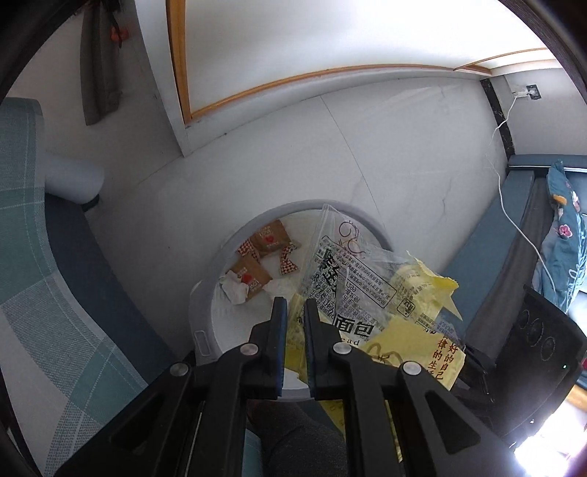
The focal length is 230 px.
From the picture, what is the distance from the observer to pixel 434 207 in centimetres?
54.1

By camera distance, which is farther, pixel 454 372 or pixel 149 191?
pixel 149 191

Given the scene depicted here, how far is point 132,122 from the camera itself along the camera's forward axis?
270 millimetres

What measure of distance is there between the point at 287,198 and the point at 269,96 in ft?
0.59

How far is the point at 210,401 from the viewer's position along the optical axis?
0.05 m

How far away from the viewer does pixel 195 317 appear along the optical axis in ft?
0.48

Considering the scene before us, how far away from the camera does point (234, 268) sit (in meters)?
0.36

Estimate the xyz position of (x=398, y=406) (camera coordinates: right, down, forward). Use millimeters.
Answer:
(36, 53, 57)

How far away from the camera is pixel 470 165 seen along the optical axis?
0.61 metres

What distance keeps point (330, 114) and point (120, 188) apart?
0.42m

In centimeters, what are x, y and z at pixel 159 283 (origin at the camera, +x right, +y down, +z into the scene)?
(-22.6, 5.6, 33.2)

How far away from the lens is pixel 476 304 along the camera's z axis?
14.98 inches

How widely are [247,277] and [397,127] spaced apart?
1.627 ft

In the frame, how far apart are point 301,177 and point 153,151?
0.874ft

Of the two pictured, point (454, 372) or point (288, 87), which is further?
point (288, 87)

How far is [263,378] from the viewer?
7.0 cm

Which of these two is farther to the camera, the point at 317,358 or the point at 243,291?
the point at 243,291
